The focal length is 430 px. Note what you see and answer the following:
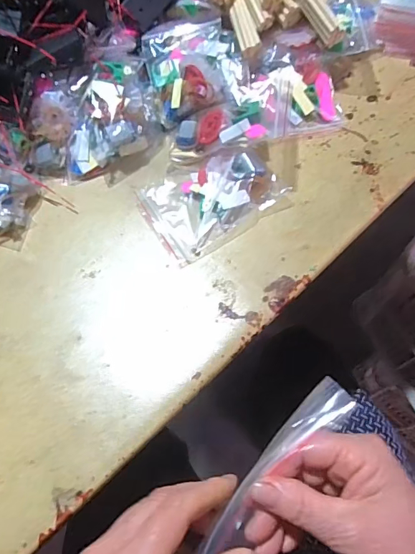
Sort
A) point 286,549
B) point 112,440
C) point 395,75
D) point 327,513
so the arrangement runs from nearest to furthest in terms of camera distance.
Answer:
point 327,513
point 286,549
point 112,440
point 395,75

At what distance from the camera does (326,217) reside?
0.37 metres

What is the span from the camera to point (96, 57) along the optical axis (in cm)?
40.0

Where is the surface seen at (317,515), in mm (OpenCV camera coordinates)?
(60, 129, 235)

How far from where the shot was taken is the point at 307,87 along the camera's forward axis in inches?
16.19

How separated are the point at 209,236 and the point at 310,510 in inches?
8.43

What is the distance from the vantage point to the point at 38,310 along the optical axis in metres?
0.35

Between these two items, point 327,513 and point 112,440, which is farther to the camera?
point 112,440

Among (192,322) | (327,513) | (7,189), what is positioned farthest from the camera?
(7,189)

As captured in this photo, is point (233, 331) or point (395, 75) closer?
point (233, 331)

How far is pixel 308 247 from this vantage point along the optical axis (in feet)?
1.18

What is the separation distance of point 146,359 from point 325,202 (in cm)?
20.2

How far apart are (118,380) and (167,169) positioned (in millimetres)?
197

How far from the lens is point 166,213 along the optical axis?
371mm

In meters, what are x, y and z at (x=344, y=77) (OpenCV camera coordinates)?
(0.139, -0.202, 0.438)

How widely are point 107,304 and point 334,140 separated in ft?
0.84

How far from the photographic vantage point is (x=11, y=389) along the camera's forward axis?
0.32 meters

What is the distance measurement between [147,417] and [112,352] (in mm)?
57

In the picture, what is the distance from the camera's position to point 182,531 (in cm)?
23.4

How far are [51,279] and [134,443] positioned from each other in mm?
151

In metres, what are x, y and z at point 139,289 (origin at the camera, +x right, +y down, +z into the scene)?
(-0.056, 0.010, 0.353)

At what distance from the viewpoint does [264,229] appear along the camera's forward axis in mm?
371

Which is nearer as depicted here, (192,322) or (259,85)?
(192,322)
